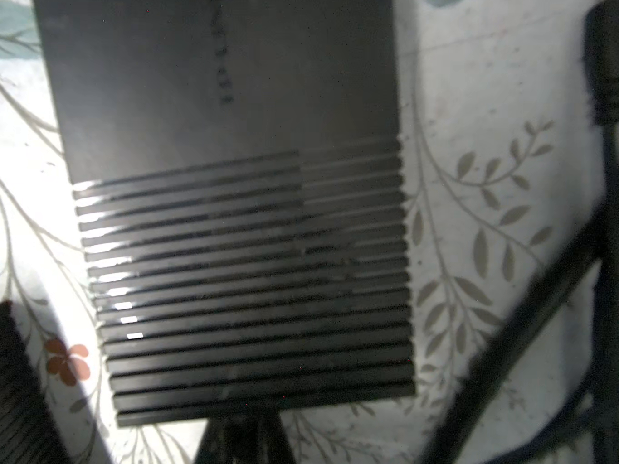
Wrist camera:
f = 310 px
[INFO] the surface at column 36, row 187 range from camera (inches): 2.9
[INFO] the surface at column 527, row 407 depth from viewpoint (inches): 4.3
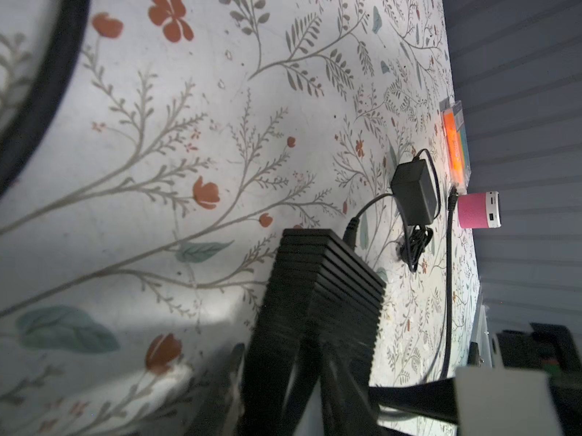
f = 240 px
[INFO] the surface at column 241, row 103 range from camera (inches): 4.3
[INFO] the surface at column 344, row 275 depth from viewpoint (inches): 4.5
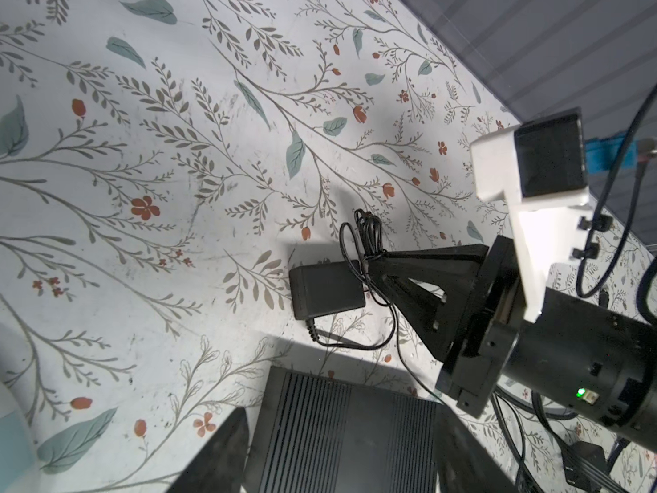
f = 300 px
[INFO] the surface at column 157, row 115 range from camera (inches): 8.0
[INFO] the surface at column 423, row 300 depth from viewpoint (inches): 8.7
